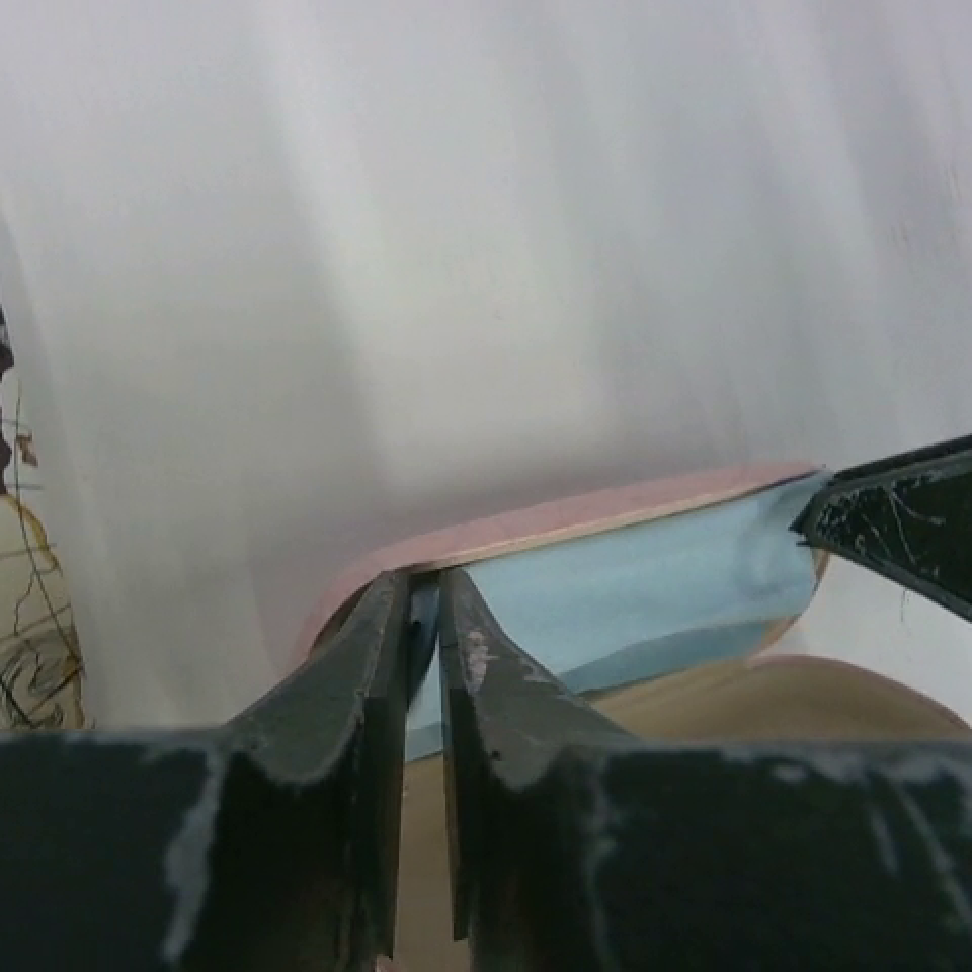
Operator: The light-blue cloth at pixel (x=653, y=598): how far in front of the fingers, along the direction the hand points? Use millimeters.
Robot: That'd be 16 mm.
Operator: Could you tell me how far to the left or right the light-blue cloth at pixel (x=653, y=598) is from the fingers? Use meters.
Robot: About 0.054 m right.
